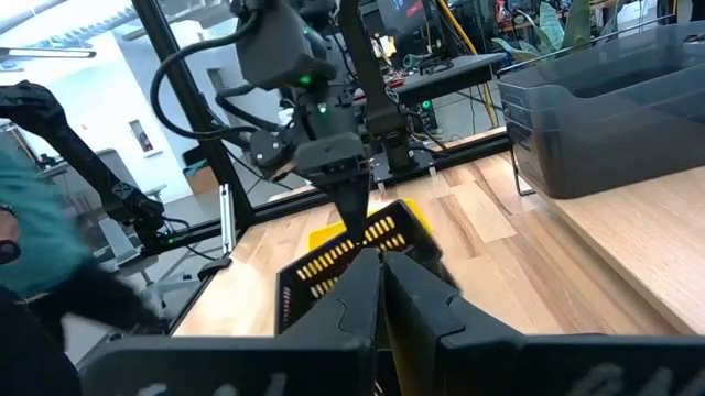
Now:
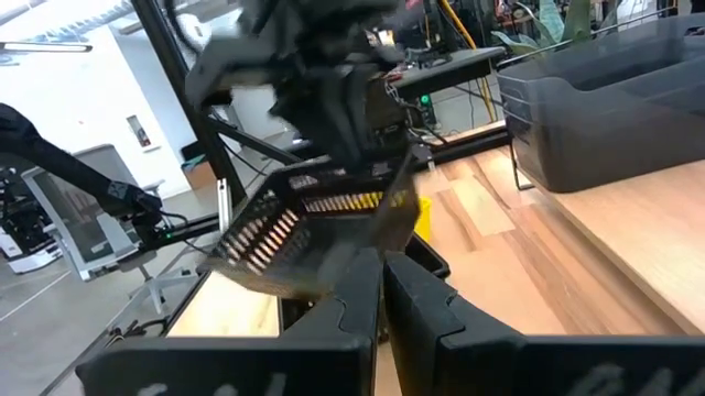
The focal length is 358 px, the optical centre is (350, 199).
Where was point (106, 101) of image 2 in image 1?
[109, 106]
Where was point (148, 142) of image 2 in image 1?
[150, 147]
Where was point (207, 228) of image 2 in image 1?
[209, 233]
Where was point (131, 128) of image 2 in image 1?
[133, 132]
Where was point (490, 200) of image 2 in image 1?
[491, 206]
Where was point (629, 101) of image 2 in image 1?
[629, 108]
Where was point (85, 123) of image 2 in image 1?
[88, 128]
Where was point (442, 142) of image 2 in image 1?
[442, 148]
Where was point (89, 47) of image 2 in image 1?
[93, 53]
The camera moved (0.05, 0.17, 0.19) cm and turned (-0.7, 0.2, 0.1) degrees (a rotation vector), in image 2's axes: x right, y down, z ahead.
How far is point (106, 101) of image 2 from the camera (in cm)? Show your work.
In image 1: (109, 106)
Lens distortion: small
Corrected for the turn = (109, 106) rotated by (0.7, -0.2, -0.1) degrees = (106, 102)
Parallax in y = 102 − 101 = 1 px, too small to triangulate
Depth ≈ 412.6 cm
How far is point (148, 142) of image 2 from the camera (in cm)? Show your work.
In image 1: (150, 147)
Lens distortion: small
Corrected for the turn = (150, 147) rotated by (0.7, -0.2, -0.1) degrees = (148, 143)
Parallax in y = 143 − 142 = 1 px, too small to triangulate
Depth ≈ 437.5 cm
